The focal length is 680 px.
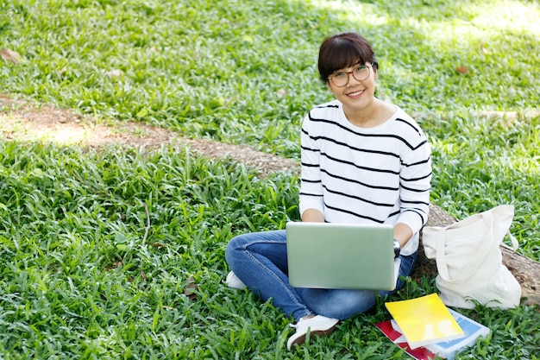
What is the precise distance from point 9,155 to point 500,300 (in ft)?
9.15

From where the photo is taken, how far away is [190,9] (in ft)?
21.4

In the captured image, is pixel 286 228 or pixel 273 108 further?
pixel 273 108

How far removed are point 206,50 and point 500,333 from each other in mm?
3870

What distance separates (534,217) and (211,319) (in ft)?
6.26

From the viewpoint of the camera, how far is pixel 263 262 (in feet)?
10.0

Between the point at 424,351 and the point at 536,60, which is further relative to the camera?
the point at 536,60

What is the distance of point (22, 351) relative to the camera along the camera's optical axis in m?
2.71

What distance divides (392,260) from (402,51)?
4141 millimetres

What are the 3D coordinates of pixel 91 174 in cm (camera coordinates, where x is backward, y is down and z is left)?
(-387, -3, 102)

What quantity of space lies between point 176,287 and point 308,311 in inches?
26.2

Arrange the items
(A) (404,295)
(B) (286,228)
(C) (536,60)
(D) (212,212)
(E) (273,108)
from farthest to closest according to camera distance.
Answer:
(C) (536,60) → (E) (273,108) → (D) (212,212) → (A) (404,295) → (B) (286,228)

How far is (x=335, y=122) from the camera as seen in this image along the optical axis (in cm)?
306

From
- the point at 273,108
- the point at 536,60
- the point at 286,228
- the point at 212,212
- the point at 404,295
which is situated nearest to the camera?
the point at 286,228

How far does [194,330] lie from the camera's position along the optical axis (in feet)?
9.59

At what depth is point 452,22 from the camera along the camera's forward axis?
7137 millimetres

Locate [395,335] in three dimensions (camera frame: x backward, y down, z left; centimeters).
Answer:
(-285, 65, -53)

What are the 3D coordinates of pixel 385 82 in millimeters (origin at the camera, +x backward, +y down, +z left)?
(-5707, -821, -970)

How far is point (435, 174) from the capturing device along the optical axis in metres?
4.27

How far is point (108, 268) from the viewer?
3.35 metres

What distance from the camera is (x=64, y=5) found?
19.9 feet

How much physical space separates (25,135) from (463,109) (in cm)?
320

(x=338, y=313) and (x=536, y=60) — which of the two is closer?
(x=338, y=313)
